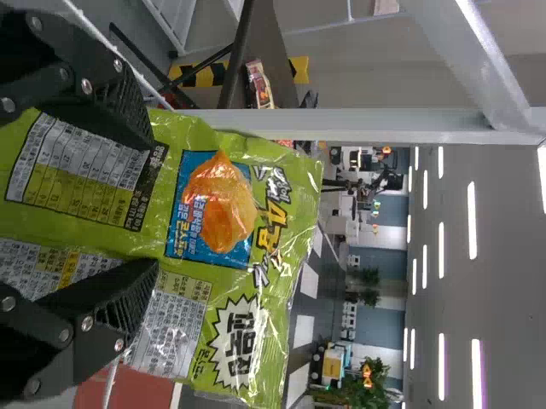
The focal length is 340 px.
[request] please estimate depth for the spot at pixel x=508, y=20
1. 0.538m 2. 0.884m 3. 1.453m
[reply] 3.
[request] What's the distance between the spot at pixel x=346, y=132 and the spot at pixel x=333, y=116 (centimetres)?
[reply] 1.4cm
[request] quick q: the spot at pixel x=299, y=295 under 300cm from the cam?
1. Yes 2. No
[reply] 2.
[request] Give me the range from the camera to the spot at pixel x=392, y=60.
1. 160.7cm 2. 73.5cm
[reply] 1.
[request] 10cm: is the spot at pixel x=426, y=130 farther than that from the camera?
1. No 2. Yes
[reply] 2.
